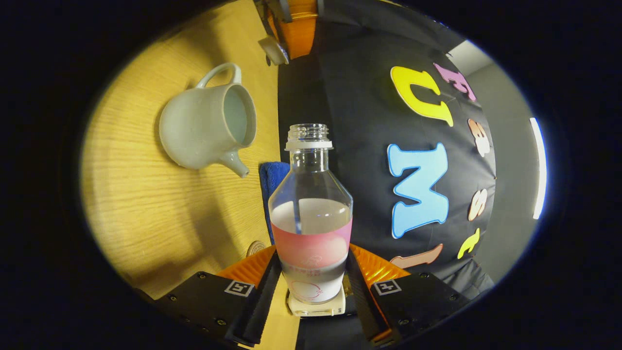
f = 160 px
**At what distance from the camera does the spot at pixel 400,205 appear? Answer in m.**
0.464 metres.

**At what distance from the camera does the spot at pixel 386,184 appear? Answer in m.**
0.459 metres.

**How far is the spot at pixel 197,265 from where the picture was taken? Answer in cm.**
11.1 centimetres.

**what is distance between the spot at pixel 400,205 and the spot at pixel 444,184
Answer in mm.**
251 millimetres.

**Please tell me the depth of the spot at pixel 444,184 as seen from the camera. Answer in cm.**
46.1 centimetres.

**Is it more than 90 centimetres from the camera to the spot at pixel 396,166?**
No.

